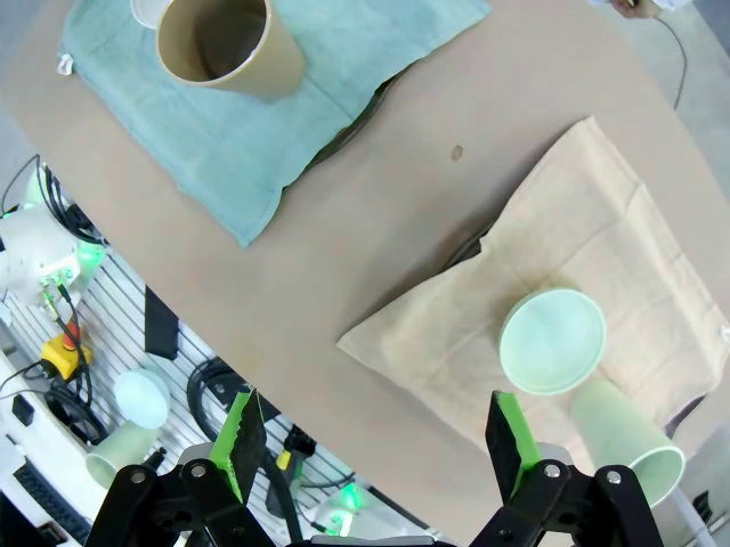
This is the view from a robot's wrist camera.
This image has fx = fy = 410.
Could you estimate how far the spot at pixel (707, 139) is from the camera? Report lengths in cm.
About 109.1 centimetres
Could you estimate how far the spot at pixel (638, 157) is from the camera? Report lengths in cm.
About 37.2 centimetres
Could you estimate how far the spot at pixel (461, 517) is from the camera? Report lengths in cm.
About 52.6 centimetres
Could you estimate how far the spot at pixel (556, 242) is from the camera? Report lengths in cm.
About 39.3 centimetres
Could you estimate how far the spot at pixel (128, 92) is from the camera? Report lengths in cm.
About 37.8 centimetres
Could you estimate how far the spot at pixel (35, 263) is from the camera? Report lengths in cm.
About 50.4 centimetres
